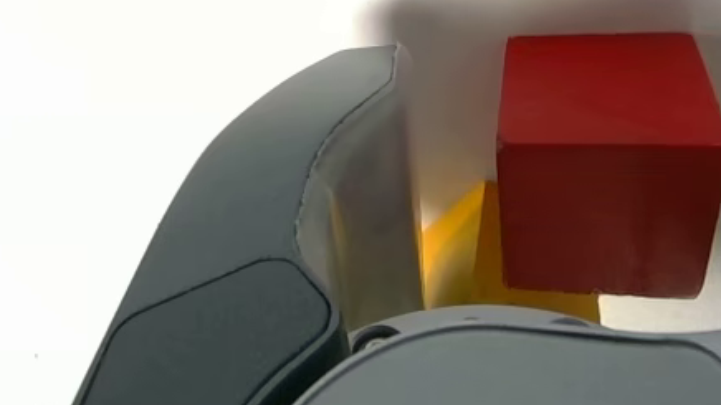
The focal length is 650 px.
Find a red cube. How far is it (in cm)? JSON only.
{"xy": [612, 136], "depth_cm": 11.3}
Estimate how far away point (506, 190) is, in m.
0.12
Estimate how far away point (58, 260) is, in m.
0.23
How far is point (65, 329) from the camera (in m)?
0.26
